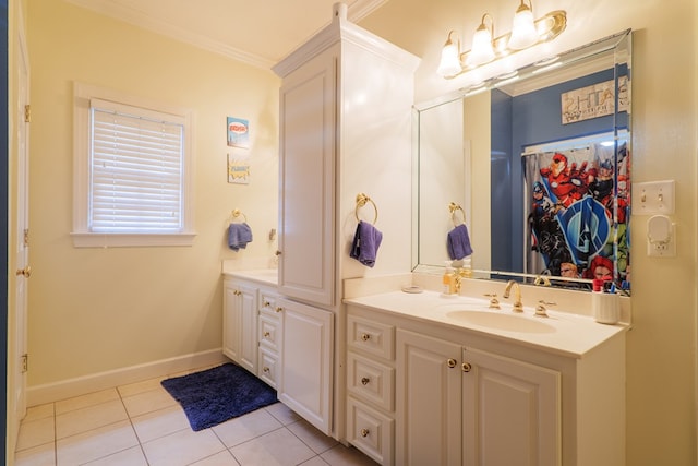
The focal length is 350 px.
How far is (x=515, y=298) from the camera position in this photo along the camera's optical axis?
5.68 feet

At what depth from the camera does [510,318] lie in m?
1.57

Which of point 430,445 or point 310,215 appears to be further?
point 310,215

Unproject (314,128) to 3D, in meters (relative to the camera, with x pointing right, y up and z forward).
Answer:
(-0.19, 0.59, 1.96)

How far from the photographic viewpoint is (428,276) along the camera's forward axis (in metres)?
2.14

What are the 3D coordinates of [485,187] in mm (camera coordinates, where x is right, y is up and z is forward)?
(763, 255, 1951)

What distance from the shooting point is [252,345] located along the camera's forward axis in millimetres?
2678

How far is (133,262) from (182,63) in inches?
65.6

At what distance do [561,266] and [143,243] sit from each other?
110 inches

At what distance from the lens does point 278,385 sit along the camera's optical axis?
7.45 feet

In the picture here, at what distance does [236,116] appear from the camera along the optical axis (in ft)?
10.5

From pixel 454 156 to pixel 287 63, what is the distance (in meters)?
1.15

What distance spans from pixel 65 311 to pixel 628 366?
3.25 meters

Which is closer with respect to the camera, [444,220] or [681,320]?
[681,320]

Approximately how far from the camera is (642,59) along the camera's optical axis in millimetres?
1367

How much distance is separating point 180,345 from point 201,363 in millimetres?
246

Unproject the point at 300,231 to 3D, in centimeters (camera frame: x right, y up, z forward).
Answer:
(-29, 1, 207)

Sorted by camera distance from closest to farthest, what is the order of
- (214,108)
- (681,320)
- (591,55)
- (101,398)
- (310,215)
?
1. (681,320)
2. (591,55)
3. (310,215)
4. (101,398)
5. (214,108)

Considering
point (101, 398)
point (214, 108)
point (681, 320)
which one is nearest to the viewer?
point (681, 320)

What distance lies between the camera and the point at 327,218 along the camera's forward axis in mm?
1881

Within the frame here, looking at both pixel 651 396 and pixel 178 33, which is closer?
pixel 651 396

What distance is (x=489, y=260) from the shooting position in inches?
74.7

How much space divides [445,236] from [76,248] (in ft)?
8.26
